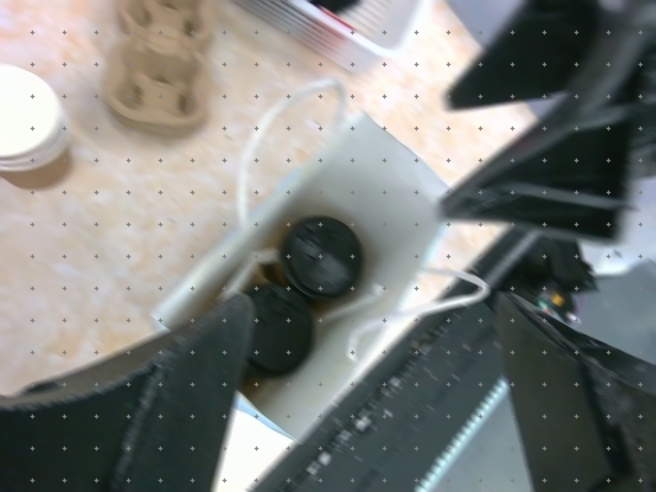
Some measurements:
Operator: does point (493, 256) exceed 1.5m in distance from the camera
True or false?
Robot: false
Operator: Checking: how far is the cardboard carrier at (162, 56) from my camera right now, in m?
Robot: 0.524m
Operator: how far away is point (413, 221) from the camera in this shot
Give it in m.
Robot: 0.401m
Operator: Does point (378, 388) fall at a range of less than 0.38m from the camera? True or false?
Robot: false
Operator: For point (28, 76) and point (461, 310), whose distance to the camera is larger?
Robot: point (461, 310)
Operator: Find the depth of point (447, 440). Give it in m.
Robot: 0.564m
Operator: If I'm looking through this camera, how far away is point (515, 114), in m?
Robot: 0.766m
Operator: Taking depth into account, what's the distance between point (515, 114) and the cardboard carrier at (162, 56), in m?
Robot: 0.578m
